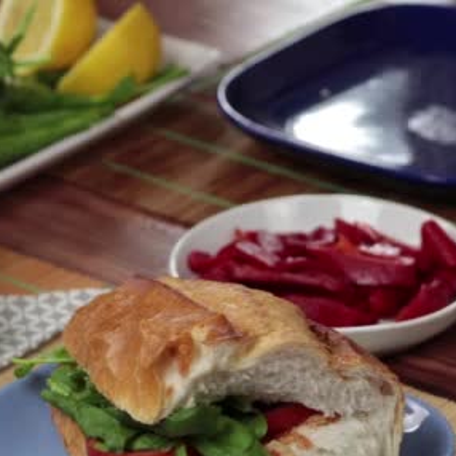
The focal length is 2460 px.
Q: Tell me the distance from the viewpoint to the bread crust near x=188, y=332. [metres]
A: Around 0.890 meters
Q: Roughly how far is the bread crust near x=188, y=332 from the white bowl near x=326, y=214 in the actual scene (metres)?
A: Around 0.250 meters
Q: Which of the two, the red pepper slice near x=370, y=267 or the surface at x=39, y=115, is further from the camera?
A: The surface at x=39, y=115
Q: Estimate, in the real 3D scene, the distance from the surface at x=82, y=267 to the red pepper slice near x=370, y=267. [metres]
A: Around 0.148 meters
Q: Next: the white bowl or the surface at x=217, y=412, which is closer to the camera?
A: The surface at x=217, y=412
Q: Work out how far the surface at x=48, y=131 is from the camera's viewpoint. [metres]
A: Around 1.204 meters
Q: From where this photo was taken, how far away is the surface at x=82, y=267 (metres)?
A: Around 1.123 meters
Q: What's the length of the vector from the surface at x=217, y=412 to the surface at x=39, y=115 (metres)?
A: Around 0.373 meters
